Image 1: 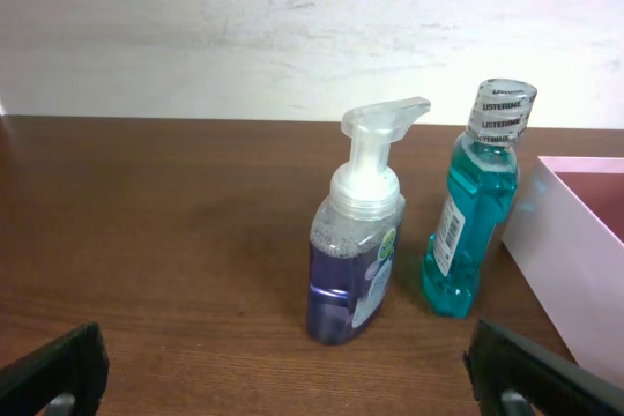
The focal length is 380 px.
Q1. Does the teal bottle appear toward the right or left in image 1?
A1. right

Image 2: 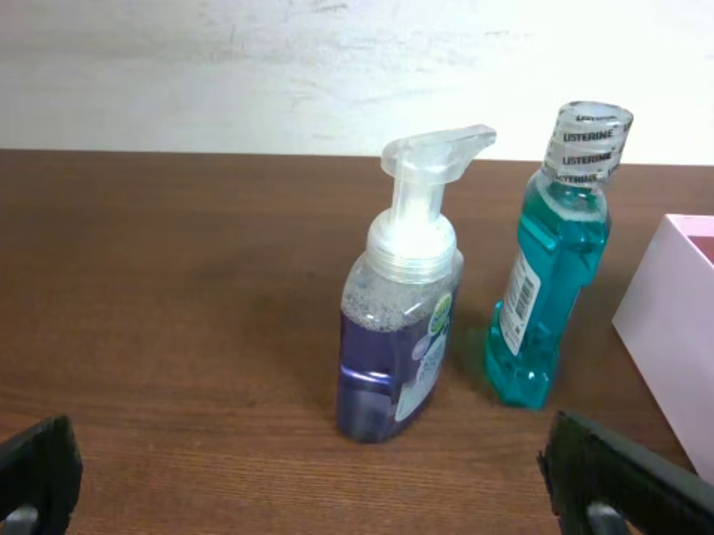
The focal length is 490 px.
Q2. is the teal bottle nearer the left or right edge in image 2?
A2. right

